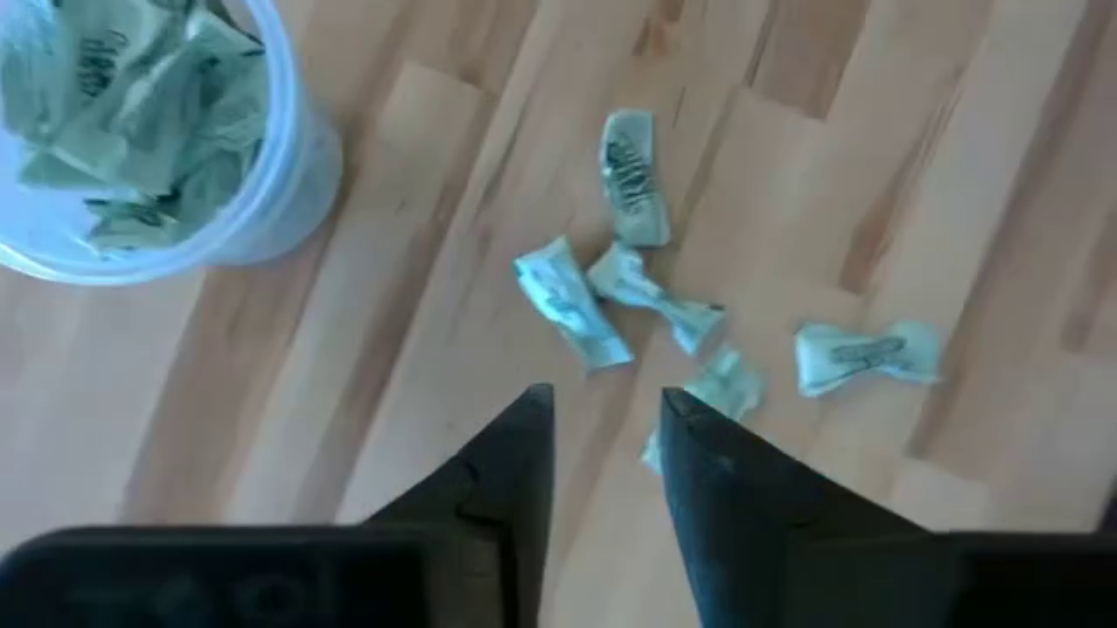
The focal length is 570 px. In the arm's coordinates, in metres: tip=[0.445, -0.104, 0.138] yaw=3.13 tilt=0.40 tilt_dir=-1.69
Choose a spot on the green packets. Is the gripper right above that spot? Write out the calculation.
Green packets: pixel (123, 88)
Spot straight below the gripper: (574, 380)
Offset right in the picture: about -0.134 m
Offset up in the picture: about 0.089 m
Picture right, in the arm's axes = (cos(yaw), sin(yaw)) = (cos(3.13), sin(3.13)) = (-1.000, 0.012)
Picture up, in the arm's axes = (-sin(yaw), cos(yaw)) = (-0.012, -1.000)
Move = offset right * picture right + offset up * picture up = -0.134 * (-1.000, 0.012) + 0.089 * (-0.012, -1.000) = (0.133, -0.091) m
Target = tip + move = (0.445, -0.104) + (0.133, -0.091) = (0.578, -0.195) m
Length of the move = sqrt(0.133^2 + (-0.091)^2) = 0.161 m
Lined up (within 0.02 m)? 0.161 >= 0.02, so no
